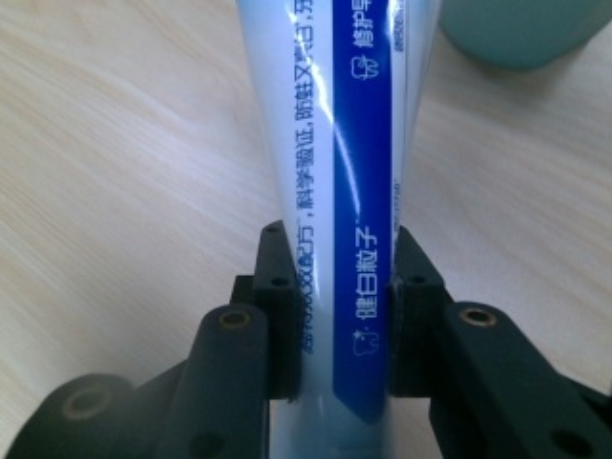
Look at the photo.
How far from the camera would you say the tube at pixel <349, 192> is?
3.1 inches.
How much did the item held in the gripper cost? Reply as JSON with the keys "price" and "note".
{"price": null, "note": "The photo doesn't show what it cost."}
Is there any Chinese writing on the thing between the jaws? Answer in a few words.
Yes, there is.
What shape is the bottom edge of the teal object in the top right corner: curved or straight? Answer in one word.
Curved
